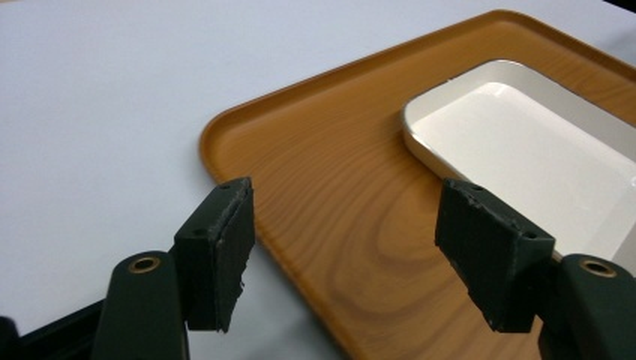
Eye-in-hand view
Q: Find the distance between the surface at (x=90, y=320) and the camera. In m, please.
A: 0.061 m
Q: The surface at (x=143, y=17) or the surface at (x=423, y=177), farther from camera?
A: the surface at (x=143, y=17)
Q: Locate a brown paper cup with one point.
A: This image doesn't seem to have a brown paper cup in it.
